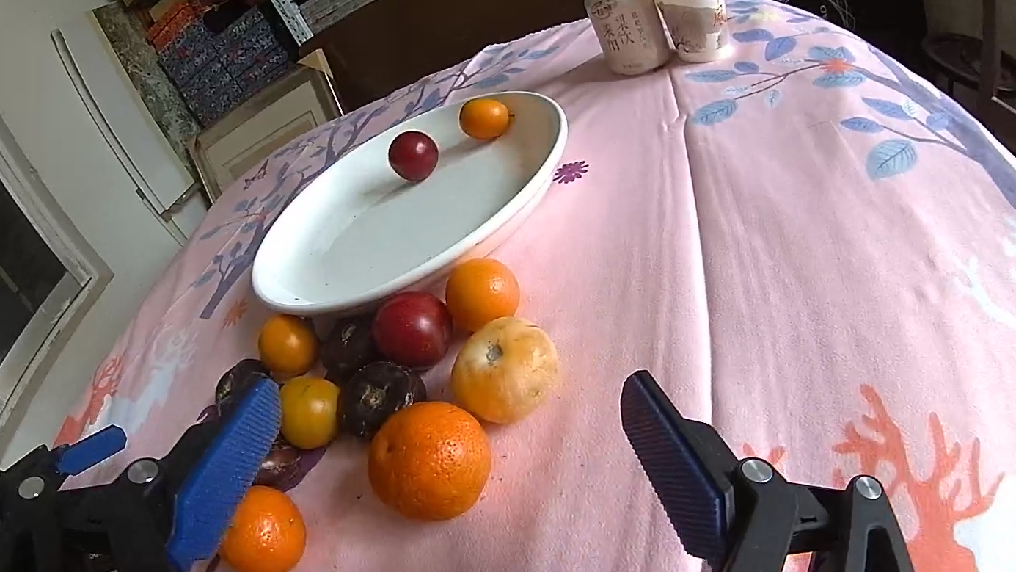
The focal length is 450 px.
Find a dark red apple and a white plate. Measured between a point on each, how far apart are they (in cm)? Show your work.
Dark red apple: at (414, 324), depth: about 20.7 cm
White plate: at (362, 234), depth: about 35.1 cm
Difference in the image plane: about 7.2 cm
Depth difference = 35.1 - 20.7 = 14.4 cm
Straight-line distance = sqrt(difference in the image plane^2 + depth difference^2) = sqrt(7.2^2 + 14.4^2) = 16.1 cm
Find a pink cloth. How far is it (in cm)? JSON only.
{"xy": [781, 227], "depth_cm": 17.1}
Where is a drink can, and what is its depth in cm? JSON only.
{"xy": [618, 2], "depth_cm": 32.4}
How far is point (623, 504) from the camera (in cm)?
12.7
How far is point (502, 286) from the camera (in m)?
0.208
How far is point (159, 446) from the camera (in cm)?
27.0
